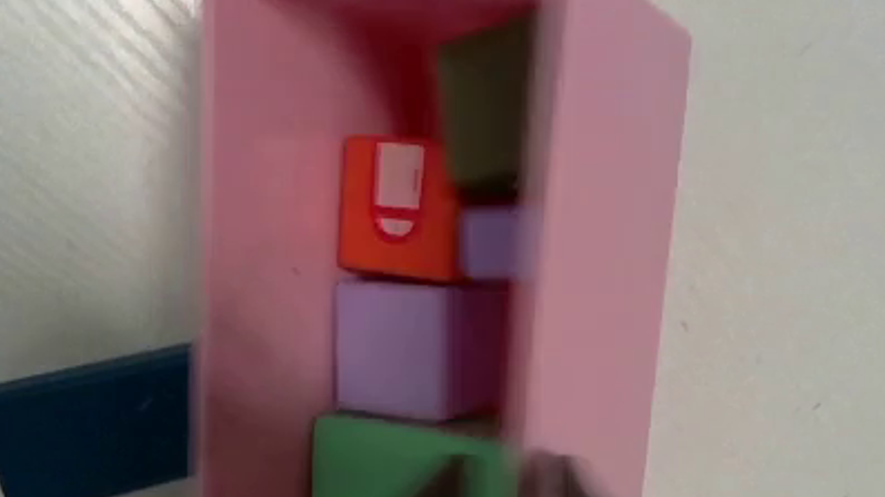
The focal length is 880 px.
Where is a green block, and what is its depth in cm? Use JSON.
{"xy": [482, 70], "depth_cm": 16.1}
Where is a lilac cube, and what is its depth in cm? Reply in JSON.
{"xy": [417, 344], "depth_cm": 17.7}
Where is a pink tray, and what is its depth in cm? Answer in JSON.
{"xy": [324, 30], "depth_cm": 17.7}
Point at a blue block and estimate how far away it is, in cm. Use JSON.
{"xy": [85, 433], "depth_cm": 19.3}
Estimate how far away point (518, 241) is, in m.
0.159
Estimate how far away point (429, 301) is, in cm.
17.4
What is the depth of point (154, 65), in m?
0.194
